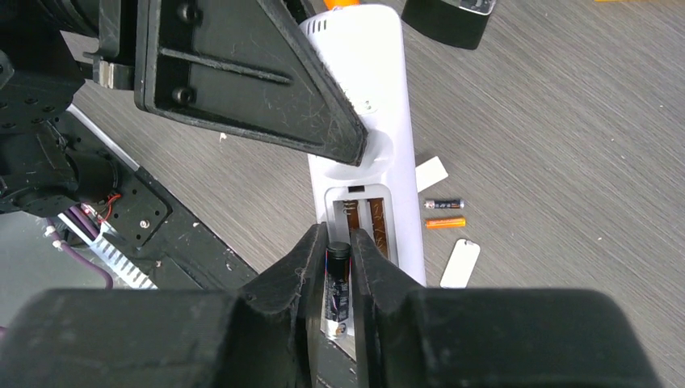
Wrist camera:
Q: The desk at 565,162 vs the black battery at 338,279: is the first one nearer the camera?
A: no
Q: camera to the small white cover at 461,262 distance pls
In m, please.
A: That's 0.394 m.
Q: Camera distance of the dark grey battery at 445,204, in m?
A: It's roughly 0.389 m from the lens.
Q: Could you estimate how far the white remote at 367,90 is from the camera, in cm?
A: Looks like 13.1 cm.
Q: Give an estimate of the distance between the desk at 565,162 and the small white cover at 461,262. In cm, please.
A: Best guess: 15.8 cm.
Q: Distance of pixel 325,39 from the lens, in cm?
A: About 13.0 cm from the camera.
